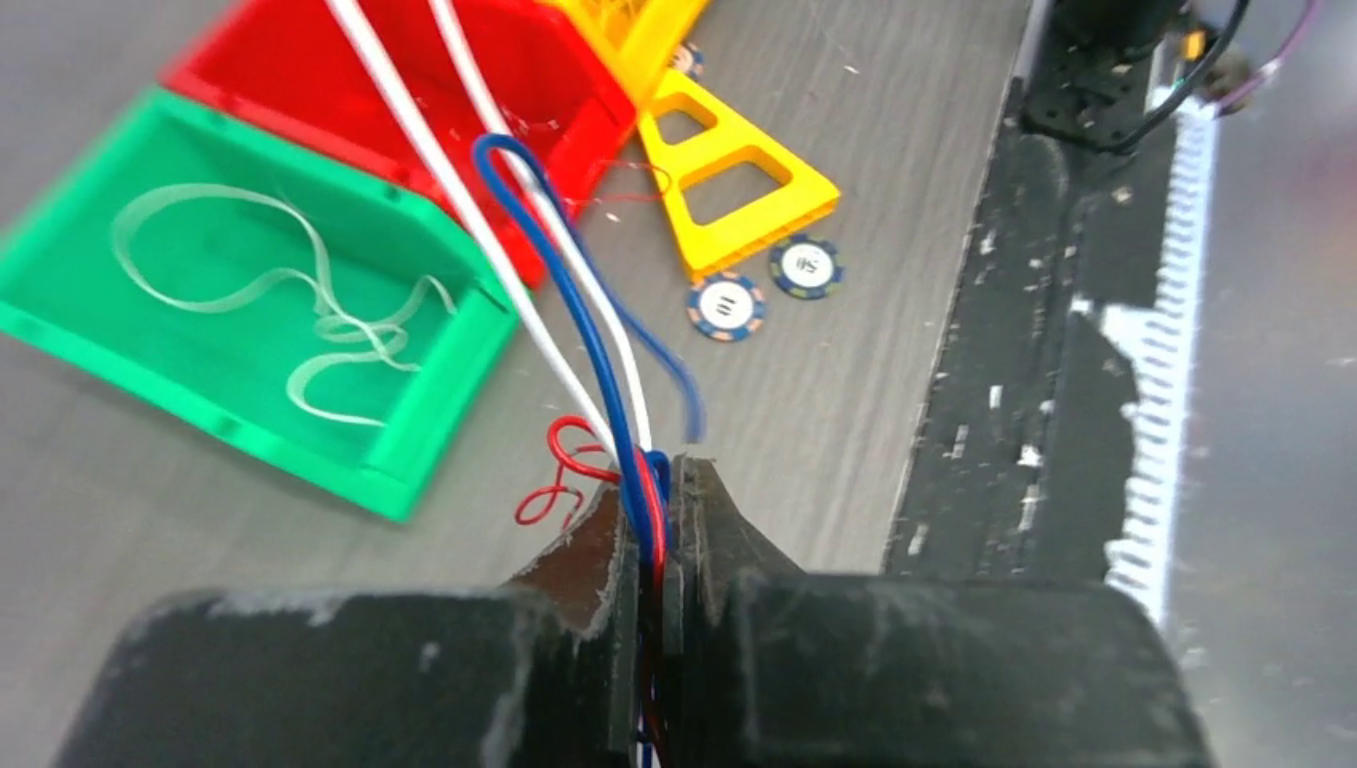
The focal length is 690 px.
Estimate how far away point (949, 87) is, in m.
0.43
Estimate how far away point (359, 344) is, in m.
0.34
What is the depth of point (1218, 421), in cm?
35.7
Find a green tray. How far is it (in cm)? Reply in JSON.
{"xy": [210, 364], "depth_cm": 33.4}
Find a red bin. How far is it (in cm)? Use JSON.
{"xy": [276, 71], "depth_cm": 34.5}
